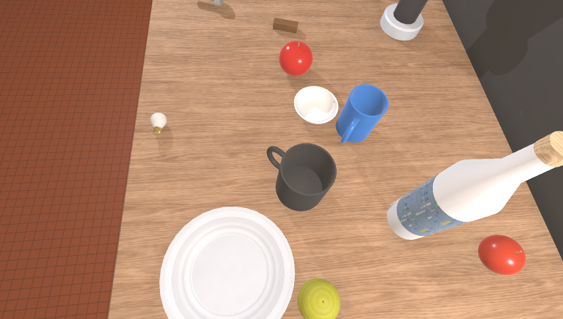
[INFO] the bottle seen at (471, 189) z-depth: 13.6 in.
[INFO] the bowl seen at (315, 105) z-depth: 24.5 in.
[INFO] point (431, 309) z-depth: 18.8 in.
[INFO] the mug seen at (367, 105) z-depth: 23.0 in.
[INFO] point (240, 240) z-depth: 19.2 in.
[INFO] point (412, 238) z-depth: 20.0 in.
